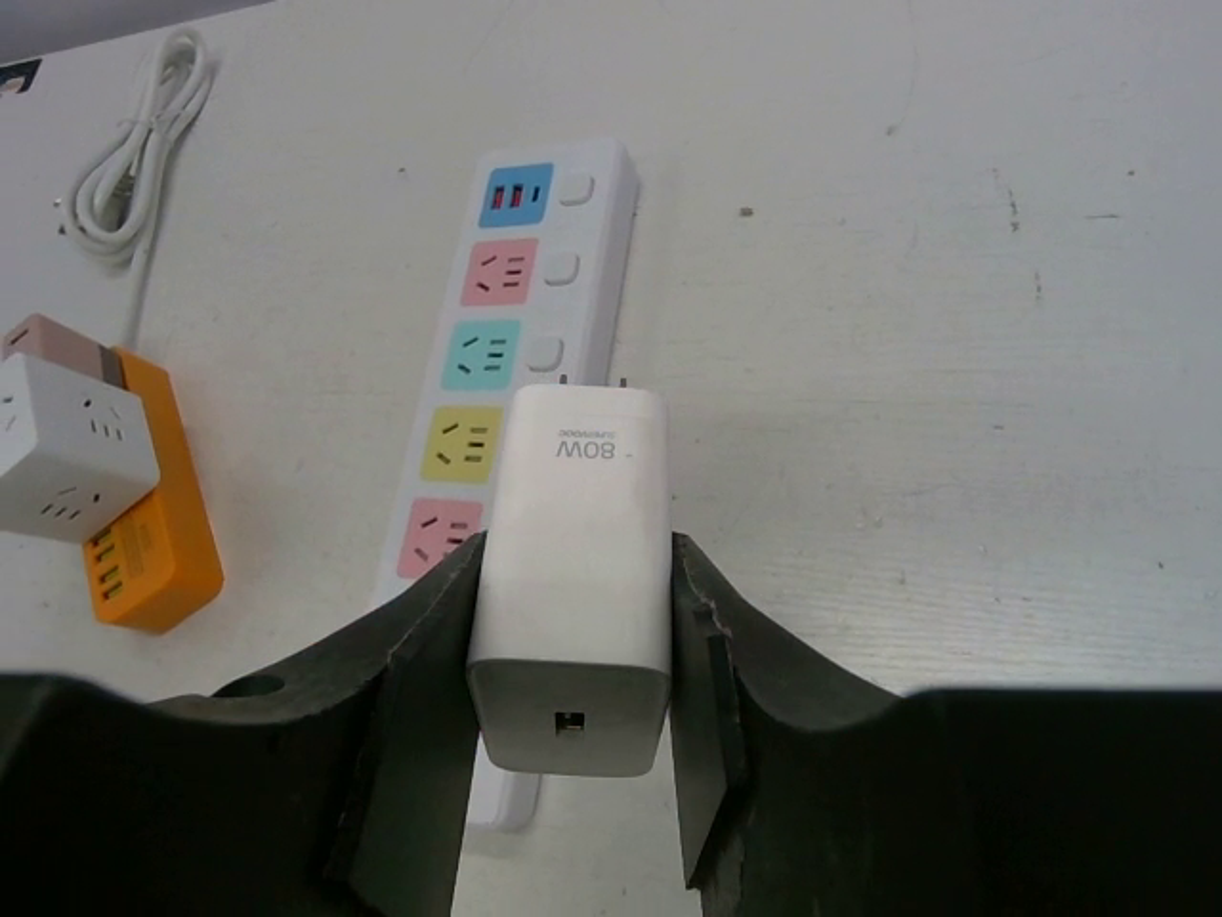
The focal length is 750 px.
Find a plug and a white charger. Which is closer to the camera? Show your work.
Plug: at (79, 459), depth ~ 32.7 cm
White charger: at (569, 639), depth ~ 11.2 cm
Compare the depths: 11.2 < 32.7
Closer to the camera: white charger
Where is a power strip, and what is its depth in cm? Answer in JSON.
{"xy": [537, 276], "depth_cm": 33.4}
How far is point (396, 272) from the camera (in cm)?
40.5
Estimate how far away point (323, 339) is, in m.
0.41
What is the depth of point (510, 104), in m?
0.42
